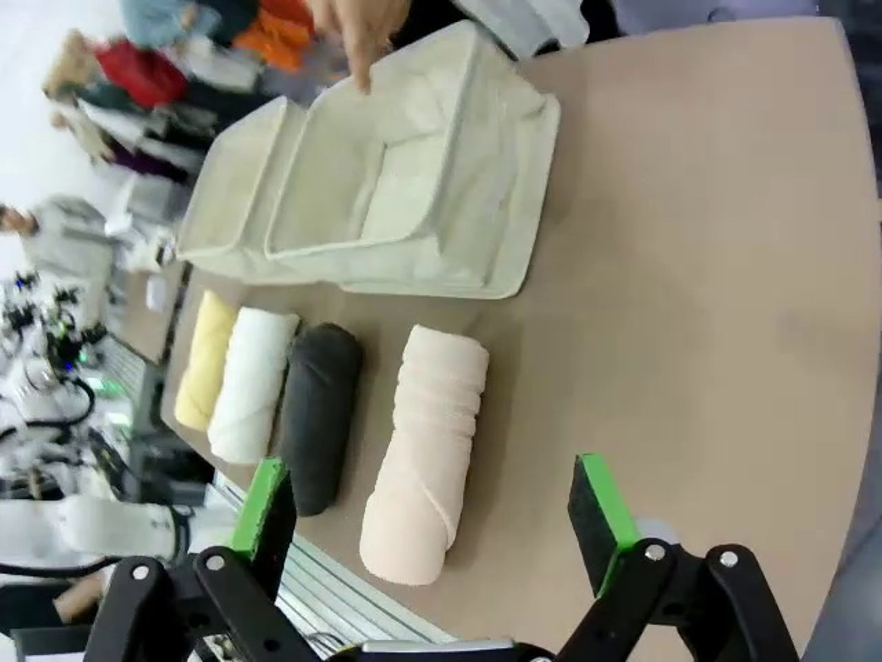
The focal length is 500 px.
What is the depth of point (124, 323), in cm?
233.8
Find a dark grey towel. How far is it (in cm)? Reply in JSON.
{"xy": [325, 355], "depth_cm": 52.1}
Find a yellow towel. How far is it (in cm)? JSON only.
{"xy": [203, 378], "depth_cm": 73.9}
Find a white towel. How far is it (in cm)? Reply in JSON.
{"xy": [240, 428], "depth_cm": 61.6}
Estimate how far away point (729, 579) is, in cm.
8.3
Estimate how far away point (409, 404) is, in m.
0.406
